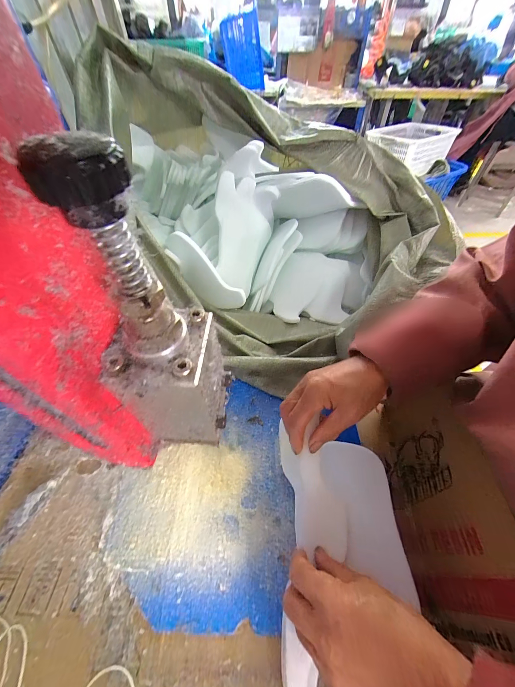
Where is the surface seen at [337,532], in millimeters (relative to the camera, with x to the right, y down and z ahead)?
(92, 217, 307)

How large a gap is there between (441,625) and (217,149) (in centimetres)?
93.9

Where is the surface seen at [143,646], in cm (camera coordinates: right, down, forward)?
(-11.3, 30.1, 26.6)

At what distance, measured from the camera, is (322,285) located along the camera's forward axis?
22.60 inches

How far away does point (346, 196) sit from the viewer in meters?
0.528

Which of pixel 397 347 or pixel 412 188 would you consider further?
pixel 412 188

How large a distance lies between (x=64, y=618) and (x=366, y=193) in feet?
2.520

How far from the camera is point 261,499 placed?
34.3cm

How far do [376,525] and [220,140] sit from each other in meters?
0.790

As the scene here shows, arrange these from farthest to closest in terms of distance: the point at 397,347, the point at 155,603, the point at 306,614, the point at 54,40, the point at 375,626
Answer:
1. the point at 54,40
2. the point at 397,347
3. the point at 155,603
4. the point at 306,614
5. the point at 375,626

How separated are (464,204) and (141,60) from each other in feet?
8.722

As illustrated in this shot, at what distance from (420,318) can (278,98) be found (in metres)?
2.478

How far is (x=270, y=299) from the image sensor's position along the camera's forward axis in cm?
60.3

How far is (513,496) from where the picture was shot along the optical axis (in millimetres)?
243

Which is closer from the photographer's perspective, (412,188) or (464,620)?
(464,620)

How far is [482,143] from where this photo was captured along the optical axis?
1.906m

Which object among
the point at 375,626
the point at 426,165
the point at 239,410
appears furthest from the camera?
the point at 426,165

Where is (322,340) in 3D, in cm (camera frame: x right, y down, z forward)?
(11.1, -0.6, 45.2)

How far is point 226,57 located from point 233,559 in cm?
291.8

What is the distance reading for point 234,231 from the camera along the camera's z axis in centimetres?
56.5

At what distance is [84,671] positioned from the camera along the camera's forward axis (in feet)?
0.840

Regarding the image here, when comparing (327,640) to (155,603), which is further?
(155,603)

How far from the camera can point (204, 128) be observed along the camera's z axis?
605 millimetres
